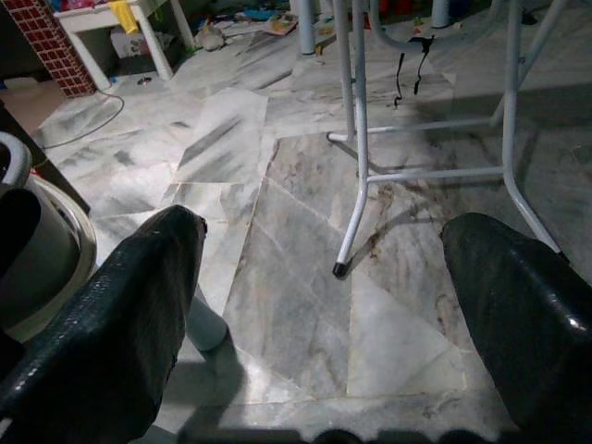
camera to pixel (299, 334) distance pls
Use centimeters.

81.1cm from the camera.

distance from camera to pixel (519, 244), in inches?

About 2.9in.

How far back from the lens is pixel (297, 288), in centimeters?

About 89.2cm.

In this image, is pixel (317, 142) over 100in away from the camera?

Nope.

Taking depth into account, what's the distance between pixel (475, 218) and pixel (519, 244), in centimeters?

Close to 2.0cm.

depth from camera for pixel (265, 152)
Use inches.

Roughly 51.0in.

